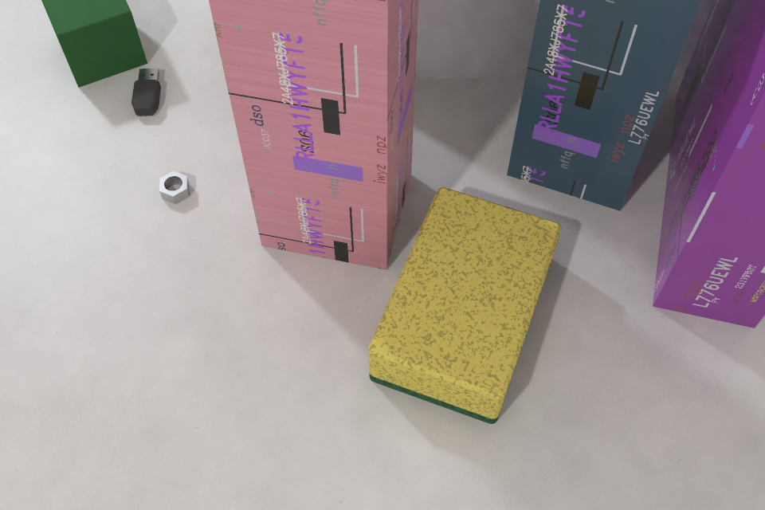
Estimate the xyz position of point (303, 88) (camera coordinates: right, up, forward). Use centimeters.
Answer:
(-3.5, 7.3, 40.3)

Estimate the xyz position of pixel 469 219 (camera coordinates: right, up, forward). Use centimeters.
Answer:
(4.7, 1.9, 49.5)

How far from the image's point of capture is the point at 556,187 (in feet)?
1.79

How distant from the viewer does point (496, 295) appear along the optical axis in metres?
0.47

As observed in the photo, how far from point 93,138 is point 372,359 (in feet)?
0.79

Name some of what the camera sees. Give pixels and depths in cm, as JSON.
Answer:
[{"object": "nut", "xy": [172, 181], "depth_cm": 55.0}, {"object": "sponge", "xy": [464, 304], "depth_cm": 46.8}]

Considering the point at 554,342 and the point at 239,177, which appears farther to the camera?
the point at 239,177

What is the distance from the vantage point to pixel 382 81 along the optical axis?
0.39 metres

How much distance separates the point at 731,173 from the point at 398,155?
16.2cm

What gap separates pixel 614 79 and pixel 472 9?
121 millimetres

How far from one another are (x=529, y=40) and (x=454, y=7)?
0.06 metres

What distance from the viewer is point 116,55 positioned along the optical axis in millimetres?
586

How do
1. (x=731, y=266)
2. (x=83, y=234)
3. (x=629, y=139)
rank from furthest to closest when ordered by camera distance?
1. (x=83, y=234)
2. (x=629, y=139)
3. (x=731, y=266)

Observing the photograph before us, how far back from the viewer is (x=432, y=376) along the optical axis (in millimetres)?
451

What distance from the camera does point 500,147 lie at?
56.7 centimetres

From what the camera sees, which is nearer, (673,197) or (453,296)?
(453,296)

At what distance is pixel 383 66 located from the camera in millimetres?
380

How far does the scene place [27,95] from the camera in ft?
1.94
